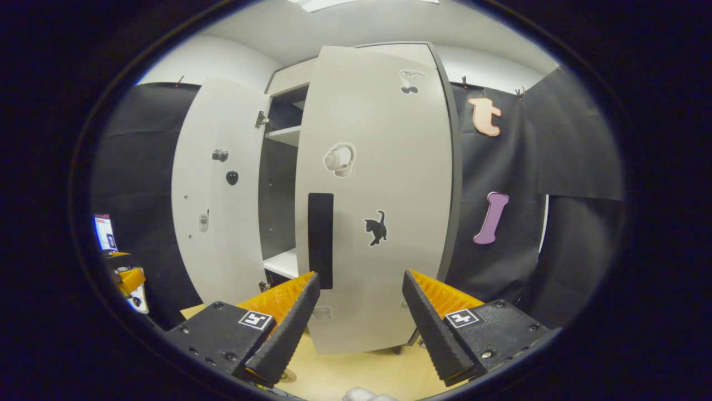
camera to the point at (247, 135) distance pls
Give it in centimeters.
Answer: approximately 37.6 cm
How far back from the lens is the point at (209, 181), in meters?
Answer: approximately 0.293 m
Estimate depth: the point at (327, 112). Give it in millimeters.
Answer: approximately 240 mm
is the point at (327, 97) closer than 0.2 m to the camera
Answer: no
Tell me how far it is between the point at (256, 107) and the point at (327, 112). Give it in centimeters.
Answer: approximately 30.9 cm
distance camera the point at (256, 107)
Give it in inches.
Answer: approximately 14.6 in
